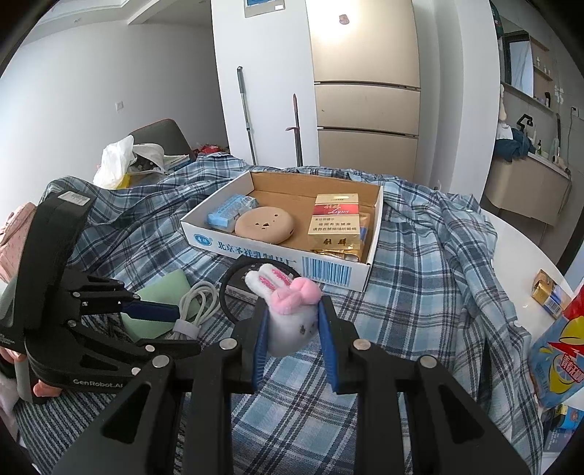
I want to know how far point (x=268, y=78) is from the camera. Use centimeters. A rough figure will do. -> Roughly 134 centimeters.
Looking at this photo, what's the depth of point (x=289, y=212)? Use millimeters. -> That's 344 millimeters.
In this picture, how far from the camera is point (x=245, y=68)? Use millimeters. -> About 1325 millimeters.
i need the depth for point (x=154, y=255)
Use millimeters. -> 269 millimeters or so.
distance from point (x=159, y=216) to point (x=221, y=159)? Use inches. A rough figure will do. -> That's roughly 10 inches.
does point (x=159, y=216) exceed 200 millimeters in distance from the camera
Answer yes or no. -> Yes
